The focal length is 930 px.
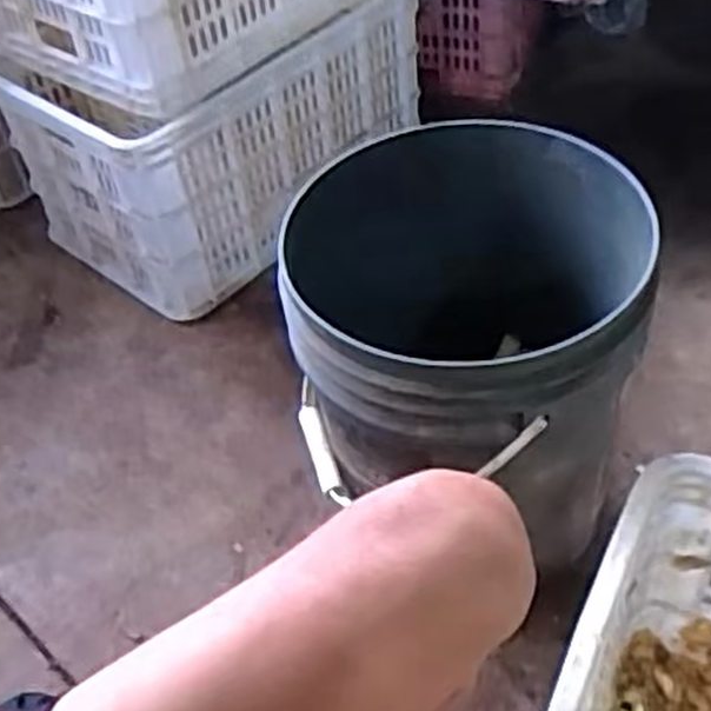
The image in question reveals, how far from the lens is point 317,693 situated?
0.424m

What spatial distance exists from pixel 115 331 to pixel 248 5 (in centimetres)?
46.4

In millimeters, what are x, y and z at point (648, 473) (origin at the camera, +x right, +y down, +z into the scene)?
(211, 85, 677)

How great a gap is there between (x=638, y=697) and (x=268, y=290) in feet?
2.318

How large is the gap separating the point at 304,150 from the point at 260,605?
91.3 cm

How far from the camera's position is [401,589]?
0.431m

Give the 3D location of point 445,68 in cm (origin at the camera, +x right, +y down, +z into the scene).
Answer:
(15.2, -48.4, 156.0)

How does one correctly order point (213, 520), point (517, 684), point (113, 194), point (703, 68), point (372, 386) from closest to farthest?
point (372, 386) < point (517, 684) < point (213, 520) < point (113, 194) < point (703, 68)

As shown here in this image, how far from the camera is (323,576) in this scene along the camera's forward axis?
1.458 feet

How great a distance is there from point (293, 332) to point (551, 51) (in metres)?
1.187

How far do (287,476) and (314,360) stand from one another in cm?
36.9

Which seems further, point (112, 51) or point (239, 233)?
point (239, 233)

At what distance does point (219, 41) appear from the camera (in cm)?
110.4

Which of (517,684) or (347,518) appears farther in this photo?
(517,684)

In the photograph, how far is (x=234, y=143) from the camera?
117.3 centimetres

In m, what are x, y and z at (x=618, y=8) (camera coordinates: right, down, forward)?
(0.456, -0.600, 1.598)

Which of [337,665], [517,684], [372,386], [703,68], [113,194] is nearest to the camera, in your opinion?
[337,665]

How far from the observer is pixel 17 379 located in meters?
1.233

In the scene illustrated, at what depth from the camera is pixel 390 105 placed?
136.7 cm

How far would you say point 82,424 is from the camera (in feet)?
3.805

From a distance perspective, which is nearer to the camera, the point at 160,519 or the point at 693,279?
the point at 160,519

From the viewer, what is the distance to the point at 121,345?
1.253 metres

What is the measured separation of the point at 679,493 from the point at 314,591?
36.3cm
